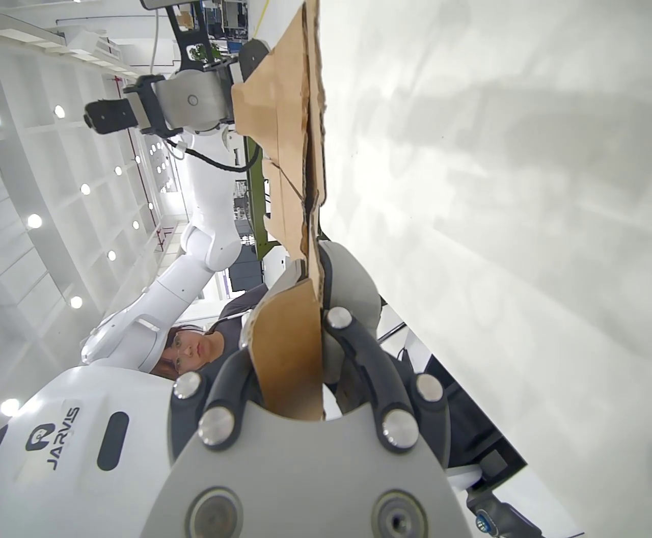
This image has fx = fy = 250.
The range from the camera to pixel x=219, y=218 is 419 mm.
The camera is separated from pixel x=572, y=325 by 187 mm.
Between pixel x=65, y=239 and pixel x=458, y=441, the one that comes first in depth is pixel x=458, y=441.
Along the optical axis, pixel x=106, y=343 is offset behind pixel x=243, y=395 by 365 mm.
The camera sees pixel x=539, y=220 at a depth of 203 mm.
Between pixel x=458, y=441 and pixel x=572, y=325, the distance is 633 mm.
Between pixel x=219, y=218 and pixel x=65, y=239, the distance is 5756 mm.
